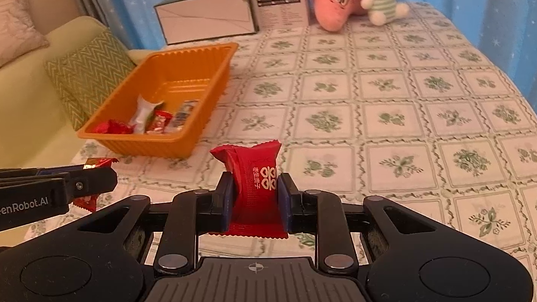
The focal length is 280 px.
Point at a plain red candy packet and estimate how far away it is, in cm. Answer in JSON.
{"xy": [255, 216], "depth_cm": 13.4}
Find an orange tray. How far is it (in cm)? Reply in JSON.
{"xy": [175, 76], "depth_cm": 59.0}
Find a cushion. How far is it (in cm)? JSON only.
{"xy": [84, 76], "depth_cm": 114.6}
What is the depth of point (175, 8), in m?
0.714
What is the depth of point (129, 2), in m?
1.317
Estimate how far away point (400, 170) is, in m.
0.302
